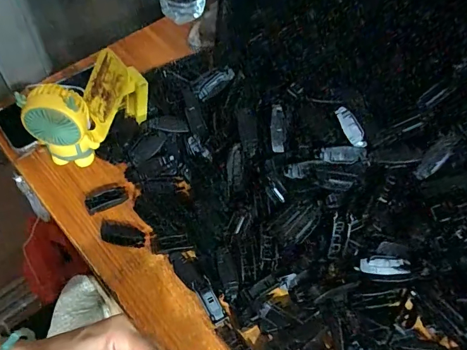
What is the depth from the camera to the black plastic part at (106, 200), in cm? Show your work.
Opposite edges: (84, 206), (127, 190)
Actual span parallel to the image plane ~ 5.3 cm
Span in pixels = sqrt((127 - 84)**2 + (206 - 190)**2) = 46 px
Focal length ~ 380 px
Distance from the camera = focal length * actual span / span in pixels = 380 * 5.3 / 46 = 43.8 cm
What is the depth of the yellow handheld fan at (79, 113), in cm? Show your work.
Opposite edges: (32, 136), (146, 80)
Actual span parallel to the image plane ~ 14.8 cm
Span in pixels = sqrt((146 - 32)**2 + (136 - 80)**2) = 127 px
Distance from the camera = focal length * actual span / span in pixels = 380 * 14.8 / 127 = 44.3 cm
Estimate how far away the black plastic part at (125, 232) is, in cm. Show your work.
Opposite edges: (99, 230), (146, 239)
Actual span parallel to the image plane ~ 5.3 cm
Span in pixels = sqrt((146 - 99)**2 + (239 - 230)**2) = 48 px
Distance from the camera = focal length * actual span / span in pixels = 380 * 5.3 / 48 = 42.0 cm
